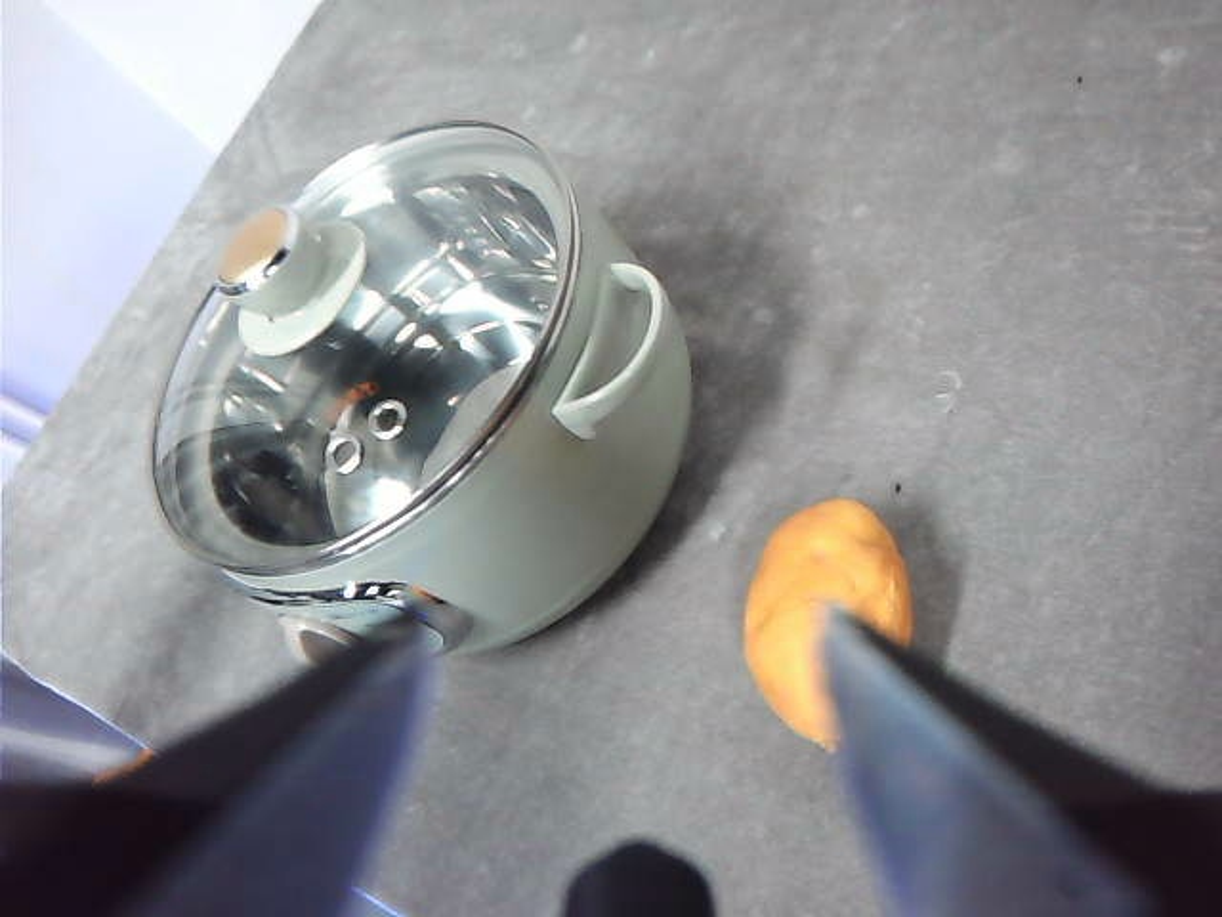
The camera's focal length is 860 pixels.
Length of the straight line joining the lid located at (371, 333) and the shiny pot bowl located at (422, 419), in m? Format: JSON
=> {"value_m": 0.057}
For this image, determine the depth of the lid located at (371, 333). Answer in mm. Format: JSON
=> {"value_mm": 482}
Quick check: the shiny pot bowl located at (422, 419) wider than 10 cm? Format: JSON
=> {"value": true}
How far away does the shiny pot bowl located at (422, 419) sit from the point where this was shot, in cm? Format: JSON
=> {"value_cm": 50.2}
